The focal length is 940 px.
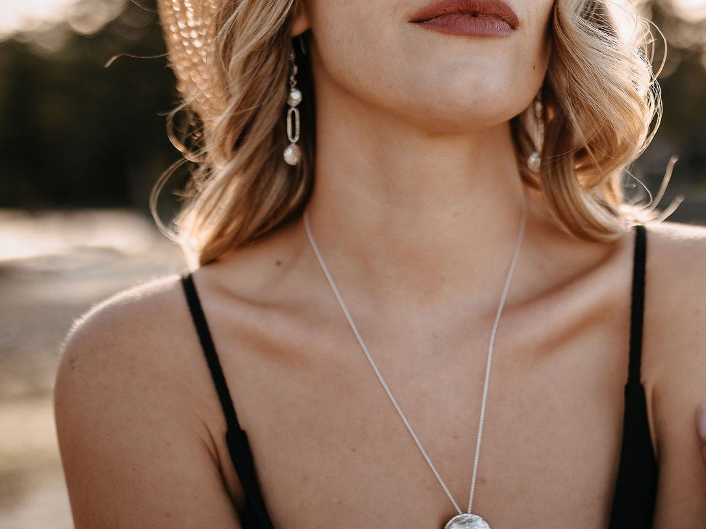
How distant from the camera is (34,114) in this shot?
5576 centimetres

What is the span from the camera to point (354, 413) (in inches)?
82.0

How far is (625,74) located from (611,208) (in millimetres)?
361

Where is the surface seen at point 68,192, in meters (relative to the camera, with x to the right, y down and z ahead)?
(-15.90, -4.07, 54.11)

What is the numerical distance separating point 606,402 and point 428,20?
898 millimetres

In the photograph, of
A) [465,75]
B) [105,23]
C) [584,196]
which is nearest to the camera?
[465,75]

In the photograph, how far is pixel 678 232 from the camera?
2.11m

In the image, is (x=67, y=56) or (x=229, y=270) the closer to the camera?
(x=229, y=270)

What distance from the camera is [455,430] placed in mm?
2045

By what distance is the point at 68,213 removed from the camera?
176 ft

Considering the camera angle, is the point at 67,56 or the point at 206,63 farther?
the point at 67,56

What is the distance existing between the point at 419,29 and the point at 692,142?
189 ft

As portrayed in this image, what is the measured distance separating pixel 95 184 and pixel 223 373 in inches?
2019

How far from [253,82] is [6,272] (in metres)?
21.9

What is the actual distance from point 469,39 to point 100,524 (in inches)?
49.4

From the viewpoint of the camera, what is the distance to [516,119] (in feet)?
8.02

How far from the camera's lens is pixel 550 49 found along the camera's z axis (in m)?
2.18

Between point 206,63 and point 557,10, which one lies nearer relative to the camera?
point 557,10

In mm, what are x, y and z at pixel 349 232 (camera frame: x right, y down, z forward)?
(-7, -78, 2294)

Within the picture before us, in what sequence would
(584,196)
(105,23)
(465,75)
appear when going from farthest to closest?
(105,23), (584,196), (465,75)

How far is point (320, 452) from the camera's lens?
6.69 ft

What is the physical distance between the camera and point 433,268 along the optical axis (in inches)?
87.0

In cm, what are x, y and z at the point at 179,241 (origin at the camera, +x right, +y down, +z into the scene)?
(-48, -6, 267)
